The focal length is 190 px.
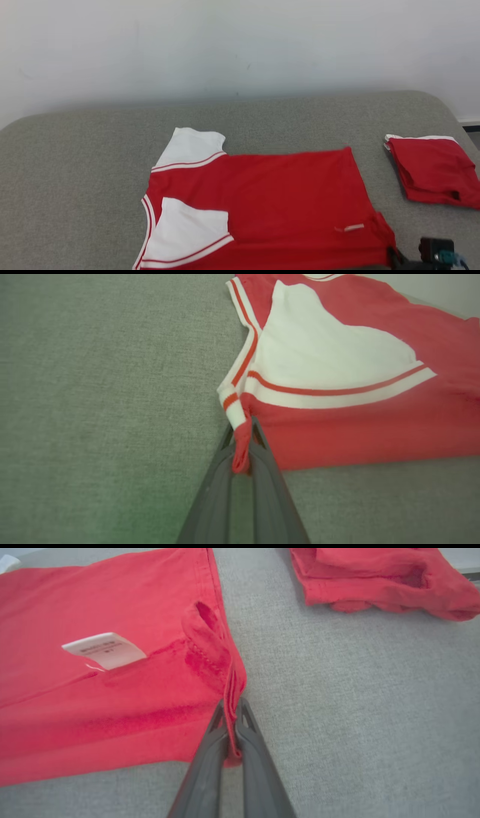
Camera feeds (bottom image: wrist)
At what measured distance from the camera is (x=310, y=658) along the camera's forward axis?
6.23 inches

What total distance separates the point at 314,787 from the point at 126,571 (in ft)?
0.867

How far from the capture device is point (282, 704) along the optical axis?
5.64 inches

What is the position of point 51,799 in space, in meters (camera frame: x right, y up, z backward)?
(-0.134, -0.083, -0.121)

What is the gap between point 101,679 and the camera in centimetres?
14.9

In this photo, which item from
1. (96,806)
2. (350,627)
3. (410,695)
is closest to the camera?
(96,806)

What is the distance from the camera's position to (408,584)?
153mm

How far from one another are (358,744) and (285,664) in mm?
80

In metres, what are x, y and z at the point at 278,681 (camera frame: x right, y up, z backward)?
(0.030, 0.001, -0.150)

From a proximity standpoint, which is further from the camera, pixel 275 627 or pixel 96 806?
pixel 275 627

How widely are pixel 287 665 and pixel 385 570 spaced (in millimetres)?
104

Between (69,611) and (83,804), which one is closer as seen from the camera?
(83,804)

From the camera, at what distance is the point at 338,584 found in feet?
0.513

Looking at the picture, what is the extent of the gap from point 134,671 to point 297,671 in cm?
12.9

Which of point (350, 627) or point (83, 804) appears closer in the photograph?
point (83, 804)

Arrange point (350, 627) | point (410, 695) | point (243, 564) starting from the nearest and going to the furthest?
point (410, 695) < point (350, 627) < point (243, 564)

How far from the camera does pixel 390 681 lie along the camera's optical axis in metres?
0.150

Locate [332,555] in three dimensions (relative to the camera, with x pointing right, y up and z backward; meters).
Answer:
(0.069, 0.096, -0.147)

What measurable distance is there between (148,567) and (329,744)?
0.240 m

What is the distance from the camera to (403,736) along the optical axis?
0.434 feet

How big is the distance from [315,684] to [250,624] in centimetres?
7.8

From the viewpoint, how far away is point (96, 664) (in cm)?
15.3

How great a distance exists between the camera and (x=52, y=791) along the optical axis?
12.3 centimetres
